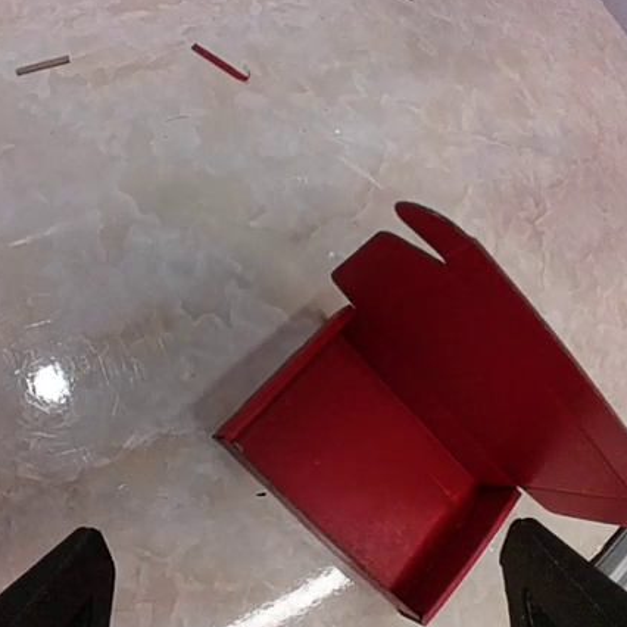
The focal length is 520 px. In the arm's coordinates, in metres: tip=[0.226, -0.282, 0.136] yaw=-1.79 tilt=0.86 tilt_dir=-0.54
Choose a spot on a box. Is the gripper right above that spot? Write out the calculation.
Box: at (364, 476)
Spot straight below the gripper: (203, 516)
Gap right in the picture ≈ 0.074 m
Gap up in the picture ≈ 0.017 m
Picture right, in the arm's axes = (cos(yaw), sin(yaw)) = (cos(-1.79), sin(-1.79)) = (-0.217, -0.976)
Picture up, in the arm's axes = (-sin(yaw), cos(yaw)) = (0.976, -0.217)
Move = gap right × picture right + gap up × picture up = 0.074 × (-0.217, -0.976) + 0.017 × (0.976, -0.217) = (0.001, -0.076) m
Target = tip + move = (0.226, -0.282) + (0.001, -0.076) = (0.227, -0.358) m
Length of the move = √(0.001² + (-0.076)²) = 0.076 m
Lined up (within 0.02 m)? 0.076 ≥ 0.02, so no
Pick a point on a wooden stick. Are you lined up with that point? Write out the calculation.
Wooden stick: at (41, 65)
Spot straight below the gripper: (203, 516)
Gap right in the picture ≈ -0.104 m
Gap up in the picture ≈ 0.219 m
Picture right, in the arm's axes = (cos(yaw), sin(yaw)) = (cos(-1.79), sin(-1.79)) = (-0.217, -0.976)
Picture up, in the arm's axes = (-sin(yaw), cos(yaw)) = (0.976, -0.217)
Move = gap right × picture right + gap up × picture up = -0.104 × (-0.217, -0.976) + 0.219 × (0.976, -0.217) = (0.236, 0.054) m
Target = tip + move = (0.226, -0.282) + (0.236, 0.054) = (0.462, -0.228) m
Length of the move = √(0.236² + 0.054²) = 0.242 m
Lined up (within 0.02 m)? 0.242 ≥ 0.02, so no
